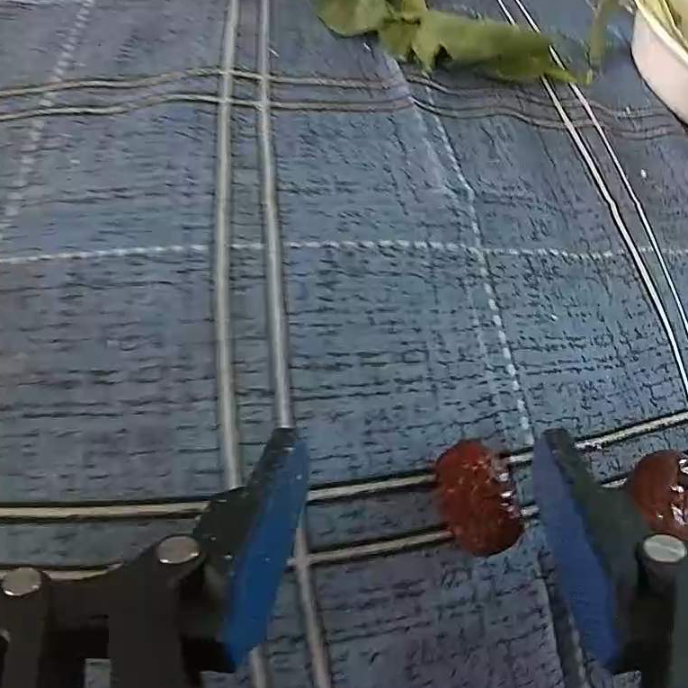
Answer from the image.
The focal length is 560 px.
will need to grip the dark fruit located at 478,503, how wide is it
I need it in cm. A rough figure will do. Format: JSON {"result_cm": 2}
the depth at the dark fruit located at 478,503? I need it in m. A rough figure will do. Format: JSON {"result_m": 0.13}
